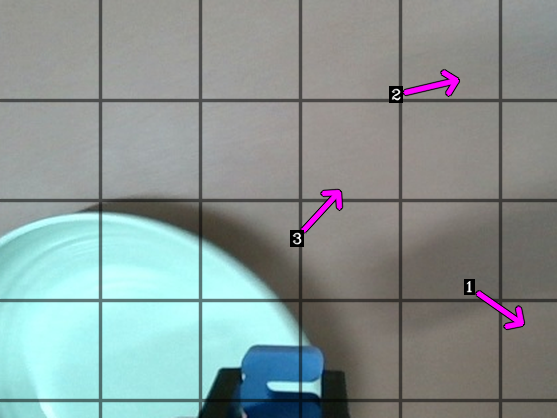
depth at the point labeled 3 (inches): 9
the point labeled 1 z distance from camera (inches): 9
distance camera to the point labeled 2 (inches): 8
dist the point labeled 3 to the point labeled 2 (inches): 3
